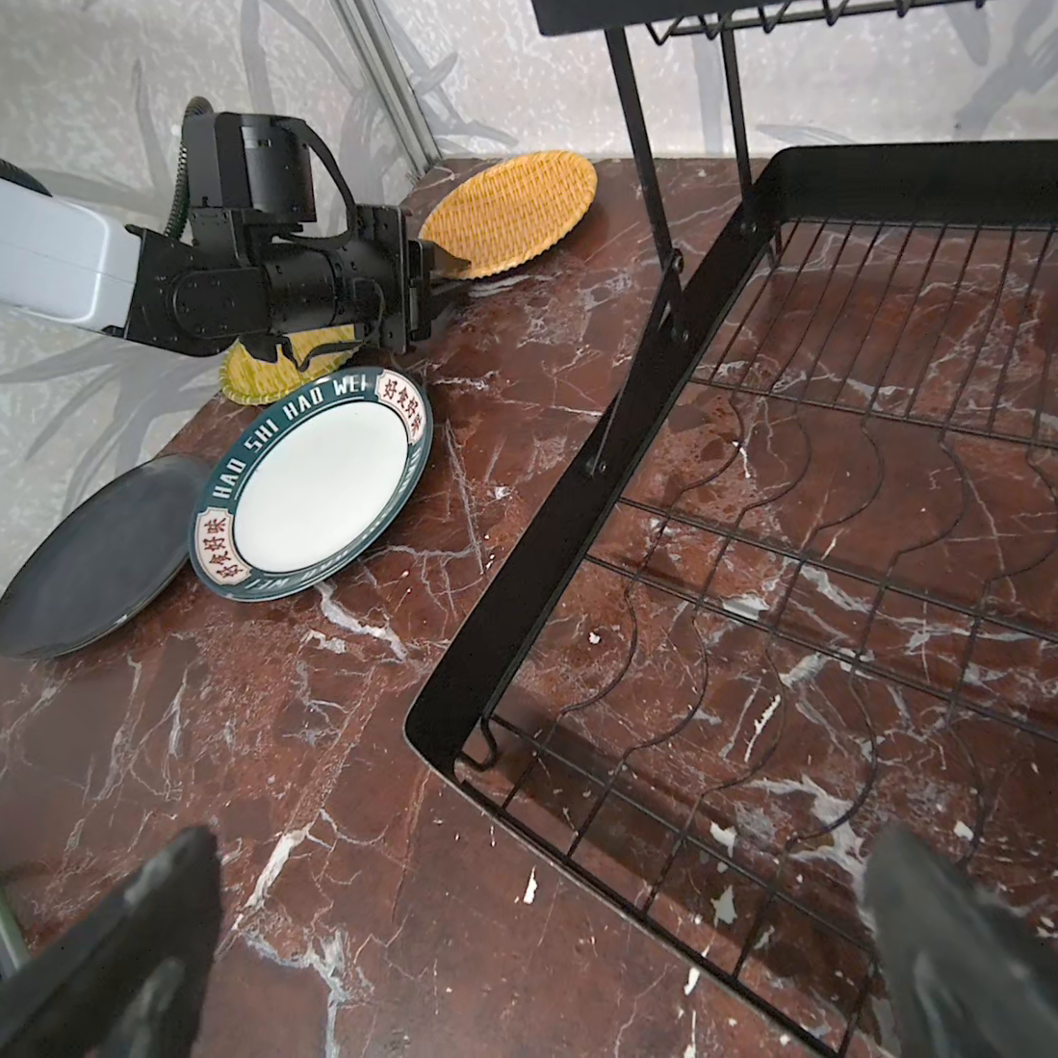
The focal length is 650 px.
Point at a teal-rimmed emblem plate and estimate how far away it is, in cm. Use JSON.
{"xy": [313, 482], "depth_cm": 50.1}
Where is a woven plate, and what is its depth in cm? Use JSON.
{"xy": [518, 205], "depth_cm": 62.9}
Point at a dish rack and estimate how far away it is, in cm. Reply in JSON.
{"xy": [993, 546], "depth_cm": 30.4}
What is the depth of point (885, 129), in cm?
51.9
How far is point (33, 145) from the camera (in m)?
0.557
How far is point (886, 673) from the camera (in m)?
0.286
